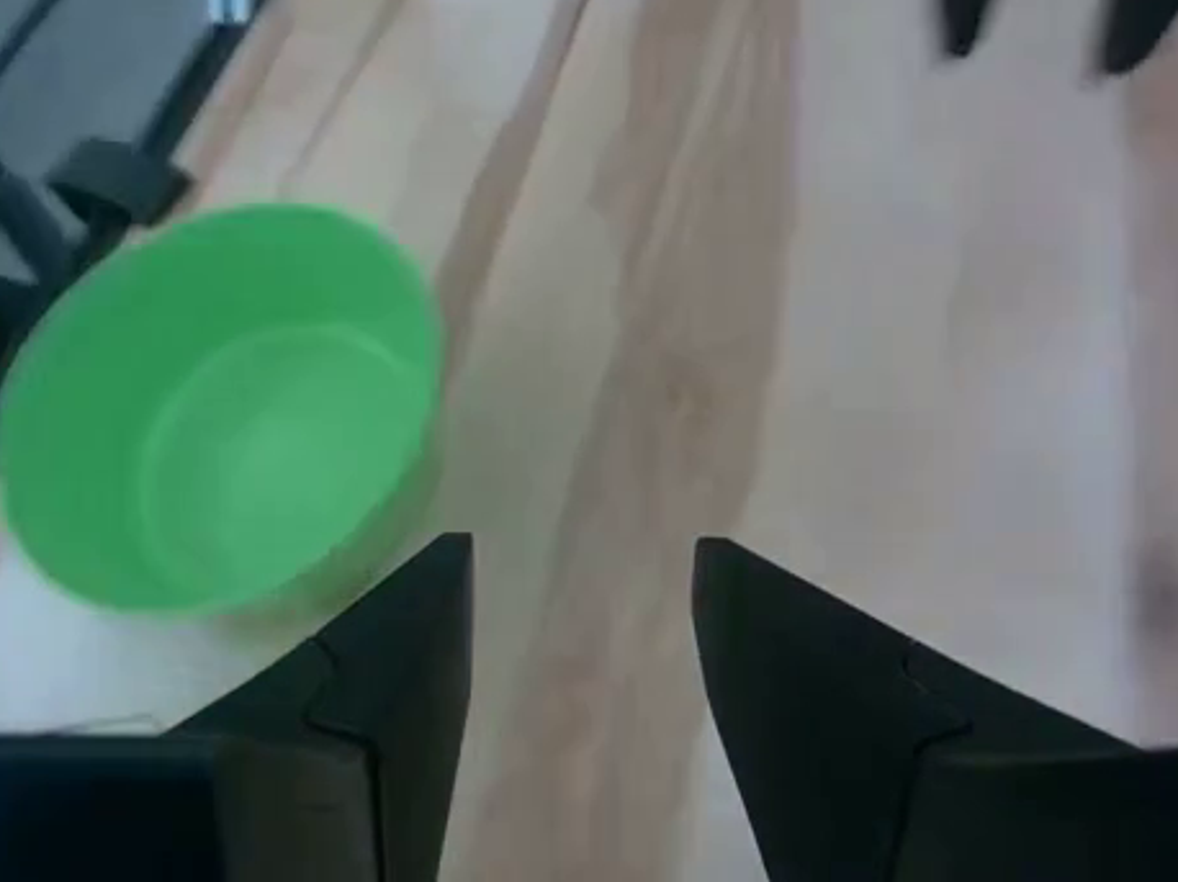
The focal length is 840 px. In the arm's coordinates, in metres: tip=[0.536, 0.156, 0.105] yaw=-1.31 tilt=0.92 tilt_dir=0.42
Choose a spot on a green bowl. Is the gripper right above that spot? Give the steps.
Green bowl: pixel (219, 410)
Where the gripper would land: (647, 725)
Gap right in the image ≈ -0.123 m
Gap up in the image ≈ 0.095 m
Image right, in the arm's axes = (cos(yaw), sin(yaw)) = (cos(-1.31), sin(-1.31)) = (0.258, -0.966)
Image up, in the arm's axes = (-sin(yaw), cos(yaw)) = (0.966, 0.258)
Move = gap right × image right + gap up × image up = -0.123 × (0.258, -0.966) + 0.095 × (0.966, 0.258) = (0.060, 0.143) m
Goal = tip + move = (0.536, 0.156) + (0.060, 0.143) = (0.596, 0.299) m
Length of the move = √(0.060² + 0.143²) = 0.155 m
Lined up (within 0.02 m)? 0.155 ≥ 0.02, so no
